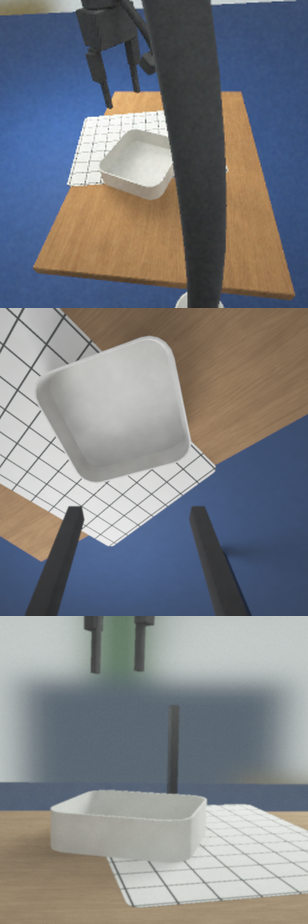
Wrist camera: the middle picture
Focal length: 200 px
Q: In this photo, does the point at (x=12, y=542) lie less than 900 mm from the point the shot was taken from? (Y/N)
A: Y.
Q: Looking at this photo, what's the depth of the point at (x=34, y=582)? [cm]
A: 159.0 cm.
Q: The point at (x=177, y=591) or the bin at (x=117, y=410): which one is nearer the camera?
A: The bin at (x=117, y=410).
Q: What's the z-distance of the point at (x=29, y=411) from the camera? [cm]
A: 31.9 cm.
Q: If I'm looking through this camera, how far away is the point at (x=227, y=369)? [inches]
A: 12.3 in.
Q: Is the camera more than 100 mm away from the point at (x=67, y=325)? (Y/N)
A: Y.
